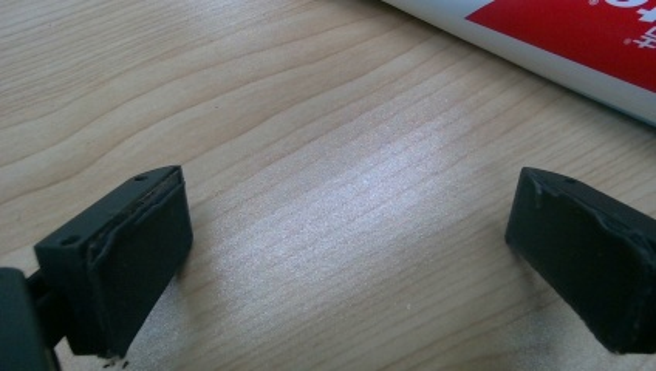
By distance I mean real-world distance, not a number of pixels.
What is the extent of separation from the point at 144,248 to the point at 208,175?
4.1 centimetres

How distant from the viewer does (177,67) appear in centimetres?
12.2

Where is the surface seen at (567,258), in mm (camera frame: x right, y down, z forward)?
(49, 15, 69)

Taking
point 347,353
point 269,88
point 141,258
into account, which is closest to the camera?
point 141,258

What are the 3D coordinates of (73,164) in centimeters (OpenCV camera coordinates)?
(-8.1, -0.7, 10.6)

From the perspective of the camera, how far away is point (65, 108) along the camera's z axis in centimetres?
11.4

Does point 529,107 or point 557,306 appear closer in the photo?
point 557,306

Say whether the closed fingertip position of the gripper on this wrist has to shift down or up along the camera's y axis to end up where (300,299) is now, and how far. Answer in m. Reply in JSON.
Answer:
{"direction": "down", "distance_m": 0.029}

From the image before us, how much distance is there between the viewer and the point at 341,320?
3.59 inches

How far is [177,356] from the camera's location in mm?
86

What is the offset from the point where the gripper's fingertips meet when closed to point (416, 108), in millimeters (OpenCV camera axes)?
(21, -29, 6)

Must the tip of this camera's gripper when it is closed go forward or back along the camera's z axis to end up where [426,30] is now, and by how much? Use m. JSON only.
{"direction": "forward", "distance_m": 0.021}

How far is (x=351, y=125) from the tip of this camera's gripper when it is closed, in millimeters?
23

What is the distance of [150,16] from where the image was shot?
131 mm

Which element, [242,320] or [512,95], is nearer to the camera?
[242,320]

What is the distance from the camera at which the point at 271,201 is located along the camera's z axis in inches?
4.07

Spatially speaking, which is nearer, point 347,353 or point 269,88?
point 347,353

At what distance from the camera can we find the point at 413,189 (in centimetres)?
10.6

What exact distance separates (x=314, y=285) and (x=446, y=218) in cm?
4.5

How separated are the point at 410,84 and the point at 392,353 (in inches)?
3.50

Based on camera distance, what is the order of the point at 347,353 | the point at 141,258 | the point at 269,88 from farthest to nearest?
the point at 269,88 > the point at 347,353 > the point at 141,258

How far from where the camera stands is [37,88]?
0.384 feet

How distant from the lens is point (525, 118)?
0.12 metres

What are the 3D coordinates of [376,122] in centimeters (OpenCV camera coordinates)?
(1.7, -2.2, 11.5)

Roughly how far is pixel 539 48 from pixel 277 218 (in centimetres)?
10.2

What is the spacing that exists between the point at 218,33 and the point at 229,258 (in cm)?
8.7

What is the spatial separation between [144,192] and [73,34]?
10.0cm
